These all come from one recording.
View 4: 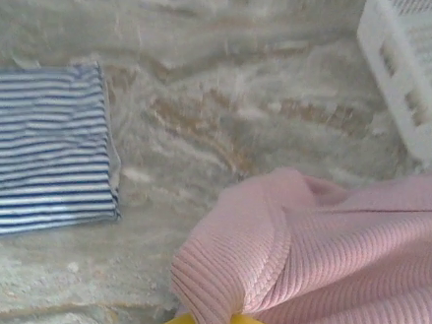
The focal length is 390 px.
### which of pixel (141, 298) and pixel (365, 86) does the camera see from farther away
pixel (365, 86)

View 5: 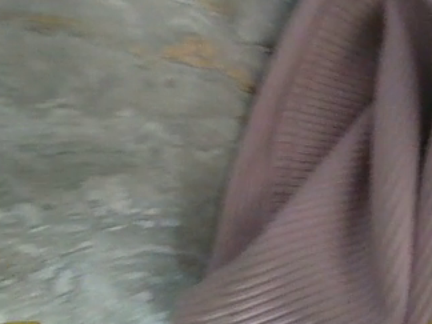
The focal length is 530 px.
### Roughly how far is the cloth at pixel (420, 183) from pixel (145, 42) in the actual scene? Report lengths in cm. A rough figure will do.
6 centimeters

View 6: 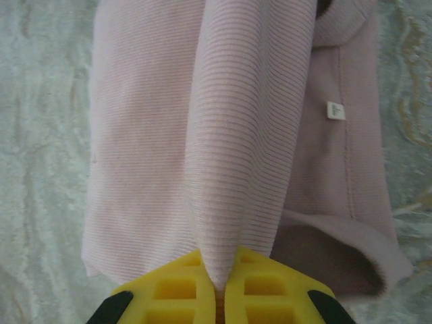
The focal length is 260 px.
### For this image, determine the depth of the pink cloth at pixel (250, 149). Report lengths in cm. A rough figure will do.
7 centimeters

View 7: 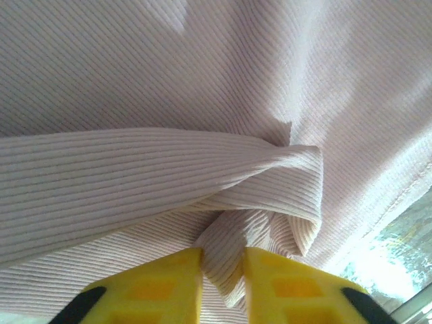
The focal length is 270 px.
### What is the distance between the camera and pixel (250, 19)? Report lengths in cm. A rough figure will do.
9 centimeters

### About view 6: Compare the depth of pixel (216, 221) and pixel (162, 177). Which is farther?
pixel (162, 177)

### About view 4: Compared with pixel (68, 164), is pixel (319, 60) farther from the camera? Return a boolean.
true

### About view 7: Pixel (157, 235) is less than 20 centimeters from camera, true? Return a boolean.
true

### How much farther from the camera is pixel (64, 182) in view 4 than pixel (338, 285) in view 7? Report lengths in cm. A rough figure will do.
30 centimeters

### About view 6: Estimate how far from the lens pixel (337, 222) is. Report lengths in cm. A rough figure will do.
14 centimeters

